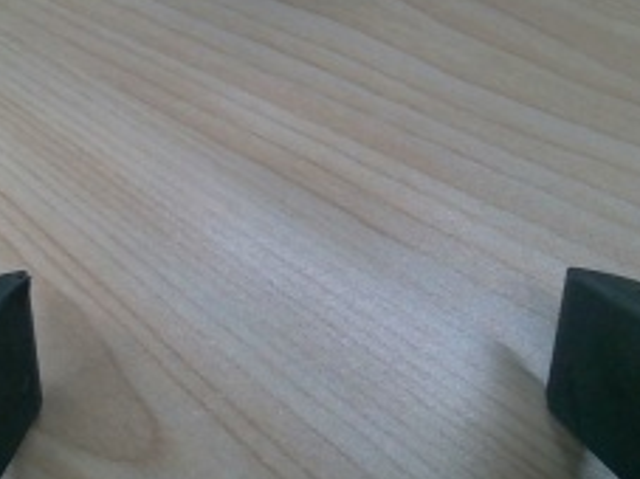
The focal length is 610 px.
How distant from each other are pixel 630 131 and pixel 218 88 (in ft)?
0.283

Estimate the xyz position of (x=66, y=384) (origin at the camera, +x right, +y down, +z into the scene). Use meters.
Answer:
(-0.042, 0.024, 0.095)

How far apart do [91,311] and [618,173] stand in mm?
105

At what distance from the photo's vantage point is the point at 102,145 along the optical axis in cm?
12.0

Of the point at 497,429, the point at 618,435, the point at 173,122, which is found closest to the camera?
the point at 618,435

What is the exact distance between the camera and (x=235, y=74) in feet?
0.438

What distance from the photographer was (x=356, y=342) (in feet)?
0.347

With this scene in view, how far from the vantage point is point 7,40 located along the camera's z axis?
0.432ft

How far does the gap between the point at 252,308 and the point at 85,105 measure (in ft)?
0.191

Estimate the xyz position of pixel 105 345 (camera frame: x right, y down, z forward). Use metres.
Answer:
(-0.036, 0.018, 0.100)

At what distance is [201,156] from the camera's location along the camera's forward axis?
0.122 meters

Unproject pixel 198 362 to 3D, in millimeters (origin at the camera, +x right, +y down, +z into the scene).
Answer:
(-20, 21, 100)

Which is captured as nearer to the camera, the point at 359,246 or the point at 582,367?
the point at 582,367

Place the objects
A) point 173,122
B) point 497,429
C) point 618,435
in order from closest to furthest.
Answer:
point 618,435 → point 497,429 → point 173,122

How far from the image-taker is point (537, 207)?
0.407ft

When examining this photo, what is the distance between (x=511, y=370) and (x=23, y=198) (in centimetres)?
9.4

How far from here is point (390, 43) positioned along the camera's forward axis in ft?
0.470

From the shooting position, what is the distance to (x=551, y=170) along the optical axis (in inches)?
5.09

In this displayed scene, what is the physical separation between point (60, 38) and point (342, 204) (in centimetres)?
7.6

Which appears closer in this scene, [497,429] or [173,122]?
[497,429]

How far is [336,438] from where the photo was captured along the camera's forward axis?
0.097m

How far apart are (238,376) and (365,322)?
0.024 m

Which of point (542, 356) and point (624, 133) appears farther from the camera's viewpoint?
point (624, 133)
